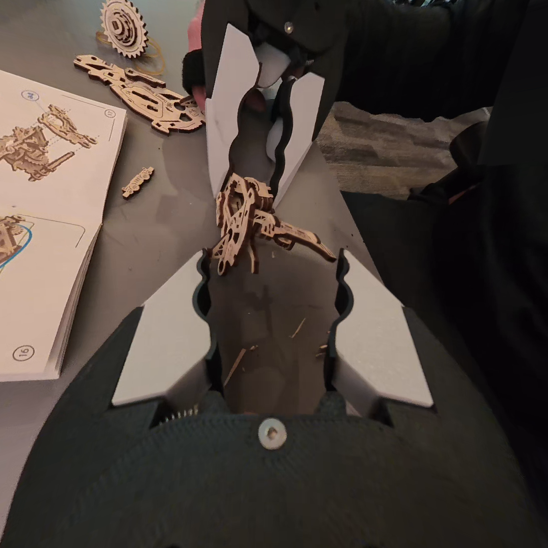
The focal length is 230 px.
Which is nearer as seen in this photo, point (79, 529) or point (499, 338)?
point (79, 529)

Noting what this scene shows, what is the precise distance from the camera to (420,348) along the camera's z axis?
7.2 centimetres

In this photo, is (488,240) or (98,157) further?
(488,240)

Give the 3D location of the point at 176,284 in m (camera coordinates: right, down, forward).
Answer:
(-0.043, 0.005, 0.100)

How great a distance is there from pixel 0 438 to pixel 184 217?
5.60 inches

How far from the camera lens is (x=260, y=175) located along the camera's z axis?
0.22 m

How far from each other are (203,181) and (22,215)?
111mm

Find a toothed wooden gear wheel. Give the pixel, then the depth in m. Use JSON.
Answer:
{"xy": [123, 28], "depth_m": 0.176}

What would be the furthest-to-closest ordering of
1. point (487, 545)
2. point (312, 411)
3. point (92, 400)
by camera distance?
point (312, 411) → point (92, 400) → point (487, 545)

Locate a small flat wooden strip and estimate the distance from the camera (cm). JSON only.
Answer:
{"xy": [137, 183], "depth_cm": 16.0}

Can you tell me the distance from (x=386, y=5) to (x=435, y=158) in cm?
265.4

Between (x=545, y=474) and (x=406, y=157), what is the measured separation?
2.31 m

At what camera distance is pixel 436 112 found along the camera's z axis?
31.1cm

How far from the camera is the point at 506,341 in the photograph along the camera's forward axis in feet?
0.73

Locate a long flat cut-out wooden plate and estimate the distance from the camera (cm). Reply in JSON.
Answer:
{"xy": [148, 98], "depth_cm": 18.8}

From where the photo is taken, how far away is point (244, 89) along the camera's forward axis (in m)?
0.15

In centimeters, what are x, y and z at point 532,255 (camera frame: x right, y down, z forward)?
(23.2, -1.7, 20.6)

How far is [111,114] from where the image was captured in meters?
0.16

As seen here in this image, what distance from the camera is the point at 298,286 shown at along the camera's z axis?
194mm

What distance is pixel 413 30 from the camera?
0.796ft
